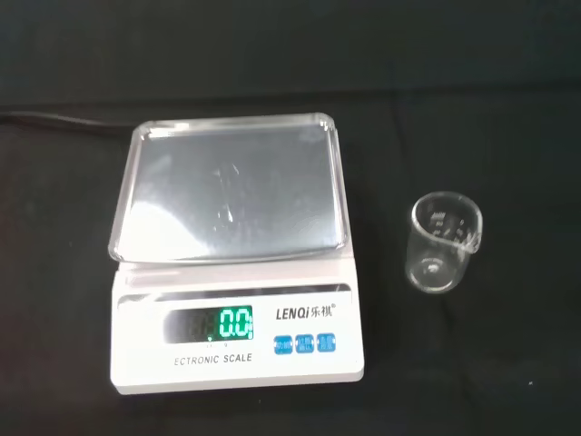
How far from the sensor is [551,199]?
54.0 centimetres

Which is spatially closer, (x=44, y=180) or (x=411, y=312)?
(x=411, y=312)

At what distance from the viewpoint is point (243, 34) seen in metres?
0.734

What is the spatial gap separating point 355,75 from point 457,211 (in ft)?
0.927

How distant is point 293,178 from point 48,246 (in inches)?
9.47

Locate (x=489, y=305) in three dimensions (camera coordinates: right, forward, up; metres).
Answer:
(0.164, 0.467, -0.073)

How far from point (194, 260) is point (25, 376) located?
0.162m

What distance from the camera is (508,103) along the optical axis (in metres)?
0.633

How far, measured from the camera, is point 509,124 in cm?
60.9

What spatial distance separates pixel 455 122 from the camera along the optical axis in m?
0.615

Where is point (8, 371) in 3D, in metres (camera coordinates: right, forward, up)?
(-0.224, 0.442, -0.121)

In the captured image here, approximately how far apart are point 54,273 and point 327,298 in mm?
252

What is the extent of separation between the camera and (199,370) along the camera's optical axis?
1.350 ft

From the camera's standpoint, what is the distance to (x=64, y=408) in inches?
16.60

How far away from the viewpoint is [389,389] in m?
0.423

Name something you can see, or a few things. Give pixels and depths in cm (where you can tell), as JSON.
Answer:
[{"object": "beaker", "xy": [442, 242]}, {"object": "scale", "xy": [234, 259], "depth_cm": 42.8}]

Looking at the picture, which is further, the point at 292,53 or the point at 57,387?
the point at 292,53

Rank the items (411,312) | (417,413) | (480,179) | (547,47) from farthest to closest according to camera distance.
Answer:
(547,47), (480,179), (411,312), (417,413)
